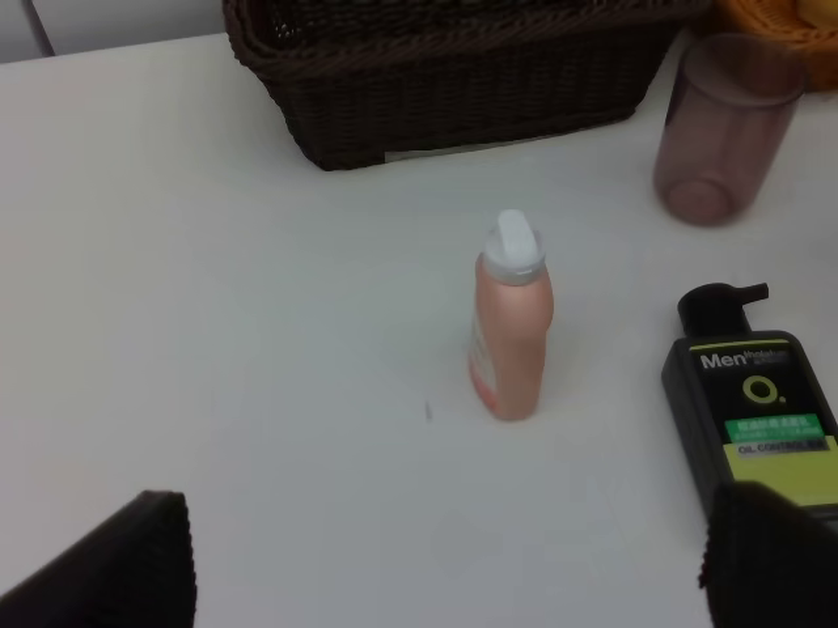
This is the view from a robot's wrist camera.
> If you numbered the pump bottle located at <752, 420> and the pink white-capped bottle located at <512, 327> from left to right, which would get number 1: the pink white-capped bottle located at <512, 327> or the pump bottle located at <752, 420>?
A) the pump bottle
B) the pink white-capped bottle
B)
> Suppose someone rolled the pink white-capped bottle located at <512, 327> directly at the cup. Would it head toward the right or left of the photo?
A) right
B) left
A)
> Splitting the image down the middle and listing items per half, on which half's list, right or left, does the cup appear?
A) right
B) left
A)
